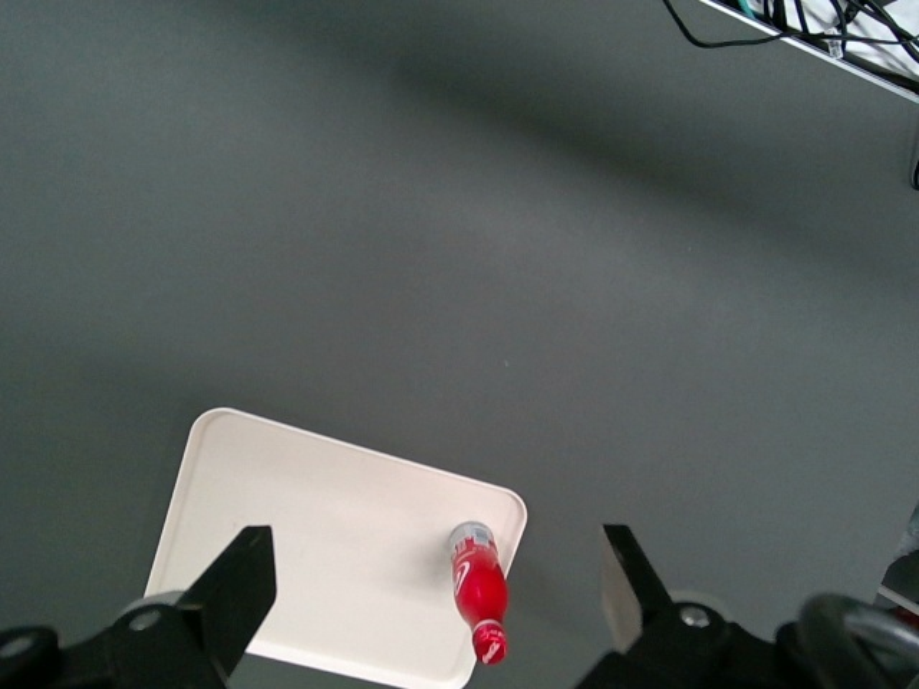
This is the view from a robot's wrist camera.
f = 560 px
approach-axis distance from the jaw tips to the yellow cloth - not in this picture
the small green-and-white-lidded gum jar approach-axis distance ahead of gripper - small green-and-white-lidded gum jar not visible
bottle pixel - (x=478, y=589)
